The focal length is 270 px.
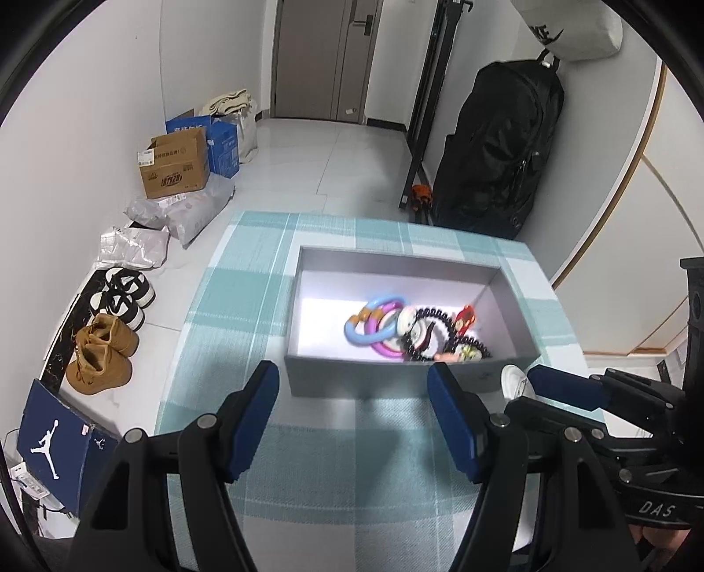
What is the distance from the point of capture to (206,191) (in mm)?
898

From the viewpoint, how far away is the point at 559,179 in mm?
363

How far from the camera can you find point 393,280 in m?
0.234

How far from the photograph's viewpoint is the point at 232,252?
0.276 m

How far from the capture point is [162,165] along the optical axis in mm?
737

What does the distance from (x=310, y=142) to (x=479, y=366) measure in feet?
6.093

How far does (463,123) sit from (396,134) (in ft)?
6.102

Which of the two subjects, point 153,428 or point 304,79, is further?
point 304,79

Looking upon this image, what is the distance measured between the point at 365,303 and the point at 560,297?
0.456m

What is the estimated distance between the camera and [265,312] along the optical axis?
0.770 ft

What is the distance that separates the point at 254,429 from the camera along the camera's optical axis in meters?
0.078

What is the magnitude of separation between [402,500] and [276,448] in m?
0.096

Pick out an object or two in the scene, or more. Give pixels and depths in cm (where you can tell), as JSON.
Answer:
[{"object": "purple ring", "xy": [384, 351]}, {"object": "shallow rectangular grey box", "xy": [387, 264], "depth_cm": 22.2}, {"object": "glossy blue plastic ring", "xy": [361, 338]}]

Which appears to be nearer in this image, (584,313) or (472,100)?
(472,100)

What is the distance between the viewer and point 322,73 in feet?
5.564

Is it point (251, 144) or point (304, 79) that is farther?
point (304, 79)

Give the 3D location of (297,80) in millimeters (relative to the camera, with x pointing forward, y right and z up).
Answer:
(1743, -466, 1900)

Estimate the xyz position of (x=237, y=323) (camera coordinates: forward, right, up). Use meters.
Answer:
(0.222, -0.100, -0.021)
